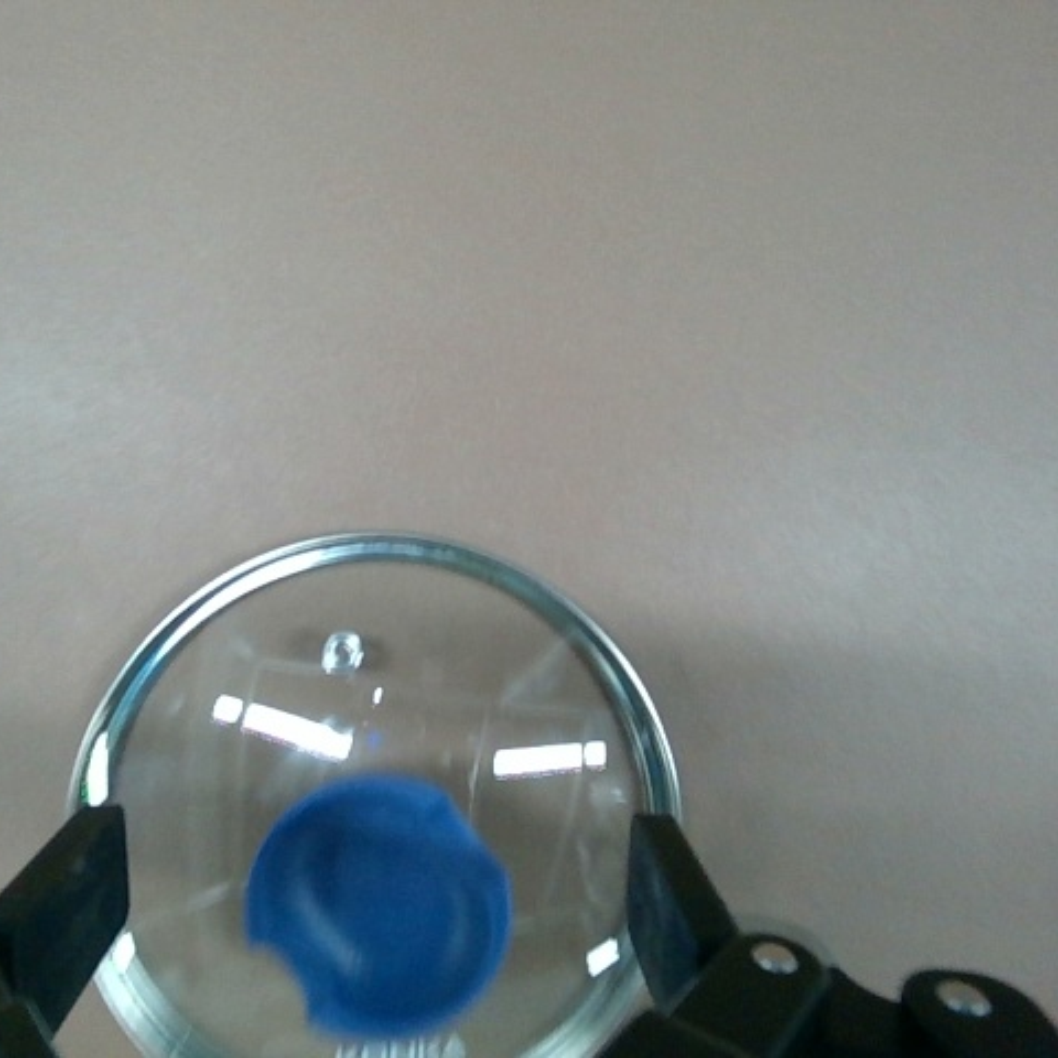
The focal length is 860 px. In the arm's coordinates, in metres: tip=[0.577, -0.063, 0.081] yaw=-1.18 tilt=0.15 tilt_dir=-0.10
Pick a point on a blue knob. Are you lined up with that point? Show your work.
Blue knob: at (375, 902)
Going straight down, the gripper lands at: (378, 821)
Error right in the picture ≈ -0.001 m
Error up in the picture ≈ -0.018 m
Picture right, in the arm's axes = (cos(yaw), sin(yaw)) = (cos(-1.18), sin(-1.18)) = (0.381, -0.925)
Picture up, in the arm's axes = (-sin(yaw), cos(yaw)) = (0.925, 0.381)
Move = error right * picture right + error up * picture up = -0.001 * (0.381, -0.925) + (-0.018) * (0.925, 0.381) = (-0.017, -0.006) m
Goal = tip + move = (0.577, -0.063) + (-0.017, -0.006) = (0.560, -0.069) m
Length of the move = sqrt((-0.017)^2 + (-0.006)^2) = 0.018 m
Lined up (within 0.02 m)? 0.018 < 0.02, so yes
